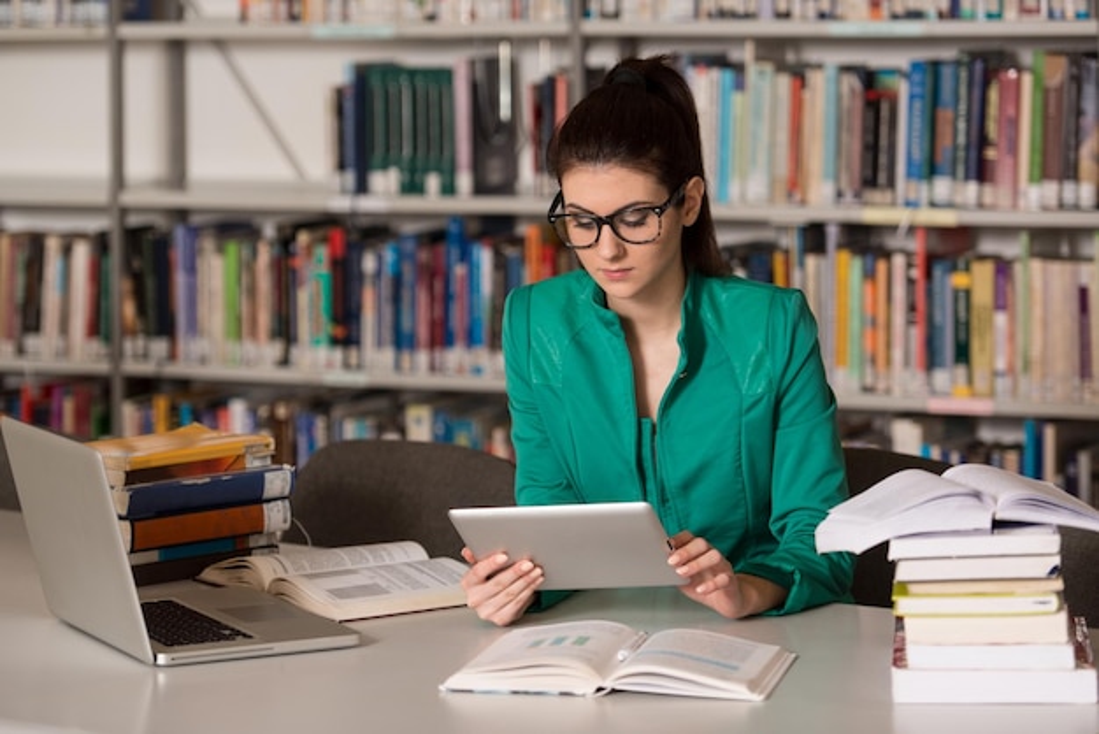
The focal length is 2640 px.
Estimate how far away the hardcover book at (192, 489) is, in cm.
319.3
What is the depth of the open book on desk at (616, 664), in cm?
273.0
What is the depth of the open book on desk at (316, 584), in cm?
310.5
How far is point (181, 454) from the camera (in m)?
3.20
